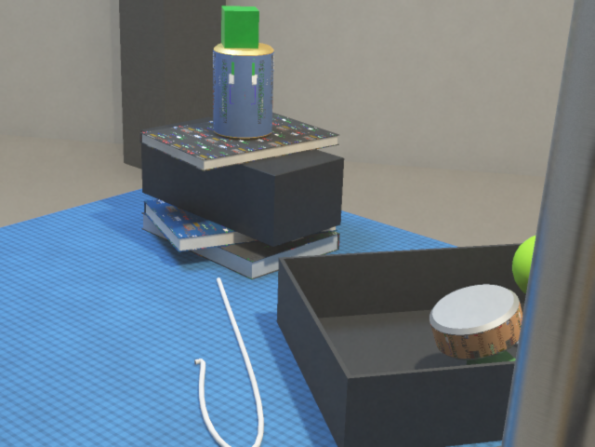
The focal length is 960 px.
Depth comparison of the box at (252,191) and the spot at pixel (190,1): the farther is the spot at pixel (190,1).
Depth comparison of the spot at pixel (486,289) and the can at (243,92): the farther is the can at (243,92).
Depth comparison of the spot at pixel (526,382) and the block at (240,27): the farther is the block at (240,27).
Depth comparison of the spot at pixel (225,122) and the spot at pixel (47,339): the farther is the spot at pixel (225,122).
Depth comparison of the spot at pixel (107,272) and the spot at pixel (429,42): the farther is the spot at pixel (429,42).
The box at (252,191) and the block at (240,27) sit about 198 mm from each other.
